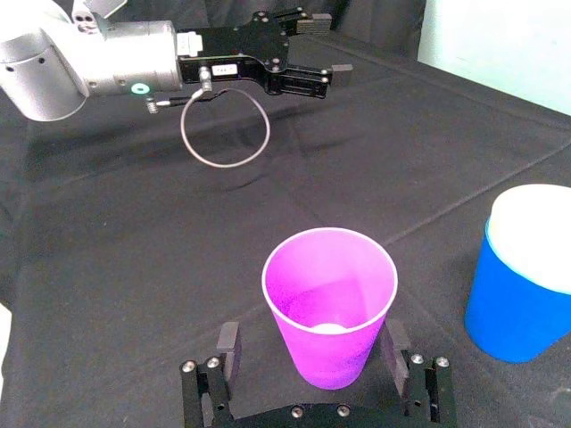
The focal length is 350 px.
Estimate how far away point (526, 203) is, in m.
0.178
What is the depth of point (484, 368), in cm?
20.9
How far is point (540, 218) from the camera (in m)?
0.173
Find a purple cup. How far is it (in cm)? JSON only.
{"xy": [327, 278], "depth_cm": 21.1}
